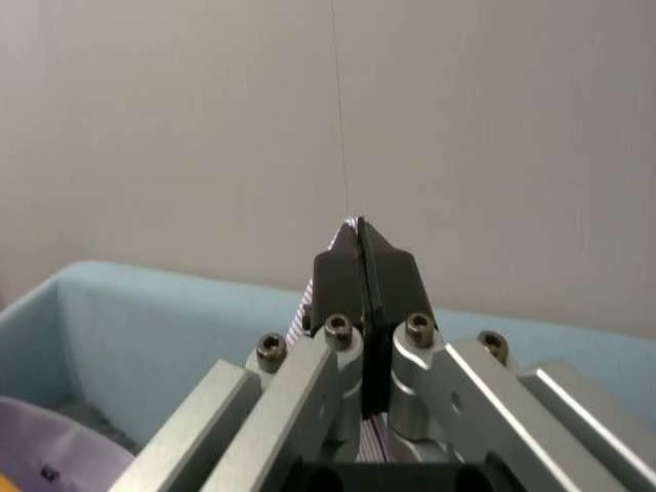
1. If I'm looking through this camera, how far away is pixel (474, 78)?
44.4 cm, roughly.
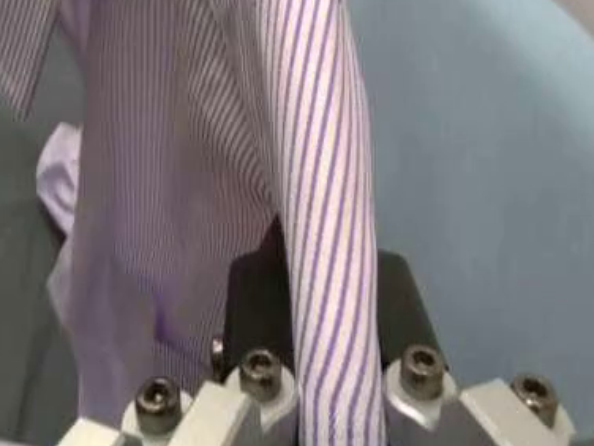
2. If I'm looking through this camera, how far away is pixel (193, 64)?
14.9 cm, roughly.
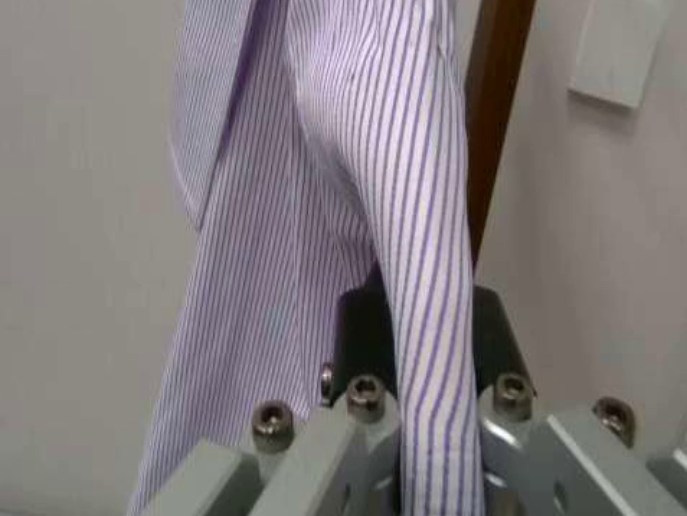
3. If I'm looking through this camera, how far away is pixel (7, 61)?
50.2 cm, roughly.
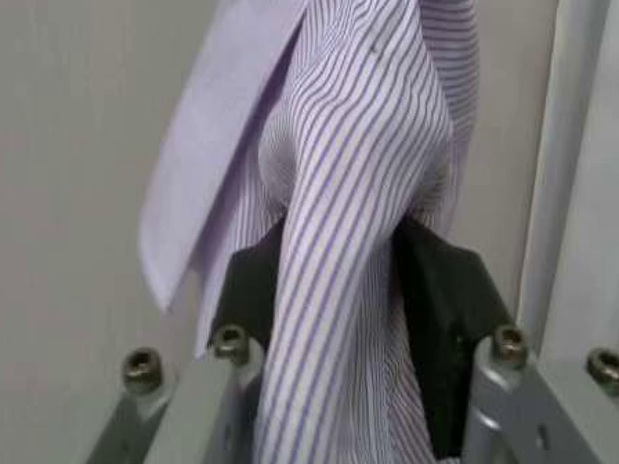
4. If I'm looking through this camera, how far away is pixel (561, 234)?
51.3 cm, roughly.
